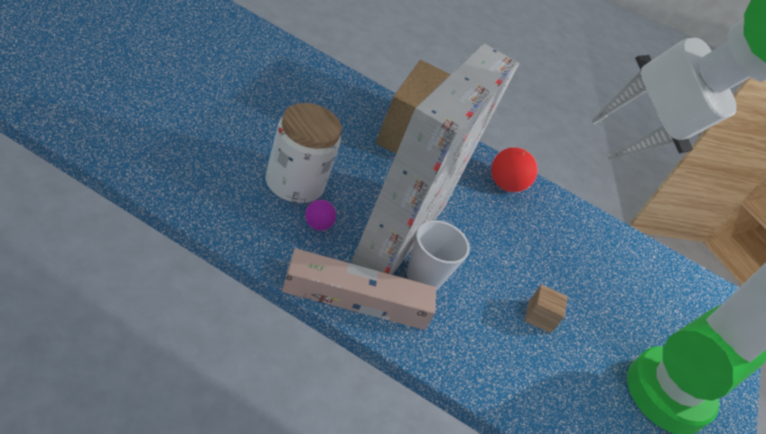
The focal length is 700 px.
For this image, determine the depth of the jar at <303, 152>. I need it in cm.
93.2
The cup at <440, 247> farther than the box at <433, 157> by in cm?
18.6
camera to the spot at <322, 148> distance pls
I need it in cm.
94.1
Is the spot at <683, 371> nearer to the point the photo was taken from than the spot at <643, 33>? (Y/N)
Y
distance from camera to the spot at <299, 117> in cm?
94.6
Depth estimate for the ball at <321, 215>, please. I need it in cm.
95.3
